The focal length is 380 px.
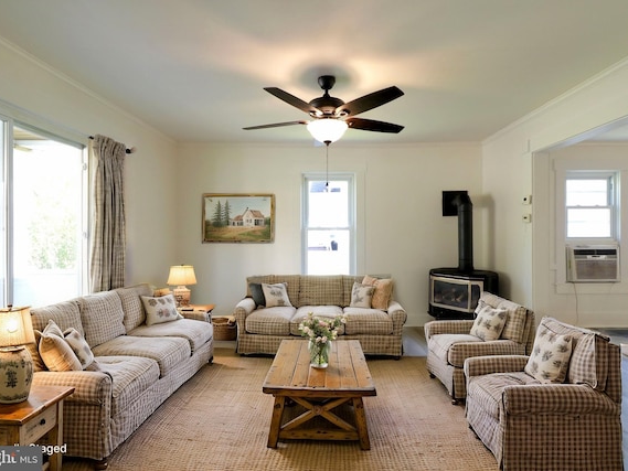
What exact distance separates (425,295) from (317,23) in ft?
14.6

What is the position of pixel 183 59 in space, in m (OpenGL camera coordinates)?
(-1.02, 1.38, -3.01)

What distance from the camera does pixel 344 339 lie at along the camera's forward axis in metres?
4.37

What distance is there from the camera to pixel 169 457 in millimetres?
2473

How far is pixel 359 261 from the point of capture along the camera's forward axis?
5925mm

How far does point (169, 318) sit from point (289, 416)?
185 cm

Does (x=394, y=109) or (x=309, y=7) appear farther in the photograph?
(x=394, y=109)

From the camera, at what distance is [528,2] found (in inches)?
88.1

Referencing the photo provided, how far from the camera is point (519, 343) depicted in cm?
327

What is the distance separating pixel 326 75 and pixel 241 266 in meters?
3.47

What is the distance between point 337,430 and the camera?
269cm

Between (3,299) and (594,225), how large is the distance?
7.22m

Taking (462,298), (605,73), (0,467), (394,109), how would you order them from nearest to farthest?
1. (0,467)
2. (605,73)
3. (394,109)
4. (462,298)

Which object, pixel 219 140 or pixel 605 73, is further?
pixel 219 140

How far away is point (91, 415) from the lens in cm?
236

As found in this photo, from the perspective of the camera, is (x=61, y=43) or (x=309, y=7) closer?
(x=309, y=7)

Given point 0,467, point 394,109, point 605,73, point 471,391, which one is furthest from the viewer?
point 394,109

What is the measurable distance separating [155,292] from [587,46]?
15.1 ft

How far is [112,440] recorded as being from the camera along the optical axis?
2.44 metres

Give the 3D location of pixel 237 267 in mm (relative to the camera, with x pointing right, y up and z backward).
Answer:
(-1172, -495, -5934)

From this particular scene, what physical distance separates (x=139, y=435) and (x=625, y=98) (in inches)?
178

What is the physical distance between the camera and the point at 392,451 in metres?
2.52

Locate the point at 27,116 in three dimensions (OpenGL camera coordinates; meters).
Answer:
(-2.35, 0.97, -3.17)
